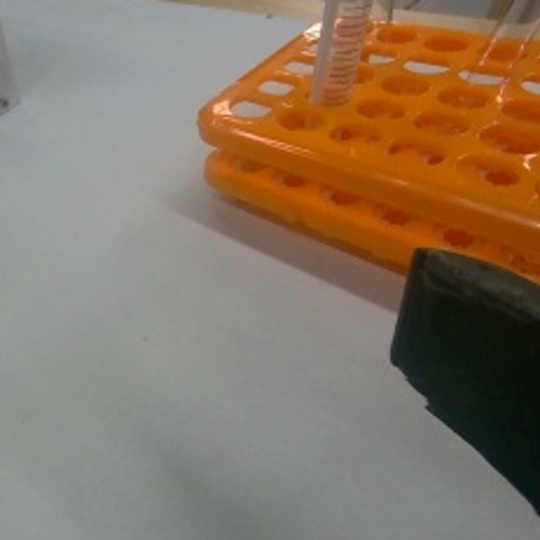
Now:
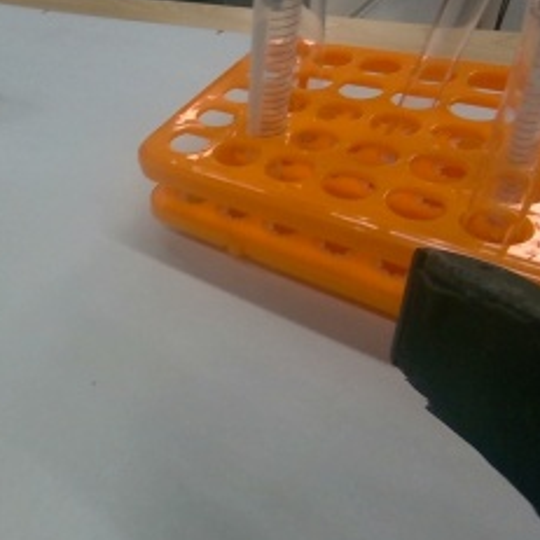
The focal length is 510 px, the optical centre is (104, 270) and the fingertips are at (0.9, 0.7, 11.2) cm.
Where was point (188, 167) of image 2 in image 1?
[247, 132]
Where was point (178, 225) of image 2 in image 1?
[233, 192]
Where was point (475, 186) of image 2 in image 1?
out of view
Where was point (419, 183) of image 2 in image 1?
[491, 152]
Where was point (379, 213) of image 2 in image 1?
[448, 182]
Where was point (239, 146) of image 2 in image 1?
[302, 113]
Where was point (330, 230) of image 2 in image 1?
[394, 198]
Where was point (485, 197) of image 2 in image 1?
out of view
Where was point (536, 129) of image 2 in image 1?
out of view
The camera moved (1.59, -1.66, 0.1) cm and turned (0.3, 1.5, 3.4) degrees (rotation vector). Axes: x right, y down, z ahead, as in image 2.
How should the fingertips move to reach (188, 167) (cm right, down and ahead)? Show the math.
In image 1: (247, 132)
Lens distortion: small
Corrected for the turn = (247, 132) rotated by (-0.3, -1.5, -3.4) degrees = (224, 128)
Shift in y = 128 - 167 = -39 px
Pixels from centre = 128 - 270 = -142 px
Depth = (focal length * move down - pixels from centre * move ahead) / shift = (510 * (-1.66) - (-142) * 0.1) / (-39) = (-846.6 - (-14.2)) / (-39) = -832.4 / (-39) = 21.3 cm
Right of the camera = (x - centre x) * depth / focal length = (188 - 104) * 21.3 / 510 = 3.5 cm
Down from the camera = (y - centre y) * depth / focal length = (167 - 270) * 21.3 / 510 = -4.3 cm
From the fingertips = (right, down, depth) - fingertips = (3.5, -4.3, 21.3) - (0.9, 0.7, 11.2) = (2.6, -5.0, 10.1) cm
Is that point where the fingertips would close? no
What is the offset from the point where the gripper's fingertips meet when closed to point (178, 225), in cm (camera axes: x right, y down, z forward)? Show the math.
In image 1: (233, 192)
Lens distortion: small
Corrected for the turn = (233, 192) rotated by (-0.3, -1.5, -3.4) degrees = (214, 188)
Shift in y = 188 - 225 = -37 px
Pixels from centre = 188 - 270 = -82 px
Depth = (focal length * move down - pixels from centre * move ahead) / shift = (510 * (-1.66) - (-82) * 0.1) / (-37) = (-846.6 - (-8.2)) / (-37) = -838.4 / (-37) = 22.7 cm
Right of the camera = (x - centre x) * depth / focal length = (178 - 104) * 22.7 / 510 = 3.3 cm
Down from the camera = (y - centre y) * depth / focal length = (225 - 270) * 22.7 / 510 = -2.0 cm
From the fingertips = (right, down, depth) - fingertips = (3.3, -2.0, 22.7) - (0.9, 0.7, 11.2) = (2.4, -2.7, 11.5) cm
Is that point where the fingertips would close? no
